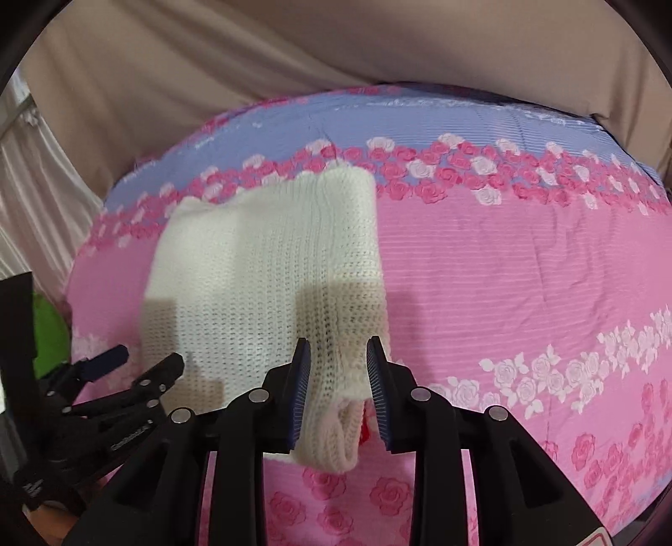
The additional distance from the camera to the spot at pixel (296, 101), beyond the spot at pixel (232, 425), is 15.9 in.
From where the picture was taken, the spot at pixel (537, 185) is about 10.1 in away.
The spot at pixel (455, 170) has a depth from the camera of 11.5 in.
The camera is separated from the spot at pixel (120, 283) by 12.7 in.
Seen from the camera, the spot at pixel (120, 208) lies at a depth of 17.1 in.
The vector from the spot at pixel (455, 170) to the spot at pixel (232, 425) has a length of 13.6 in.
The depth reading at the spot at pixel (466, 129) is 12.6 in.
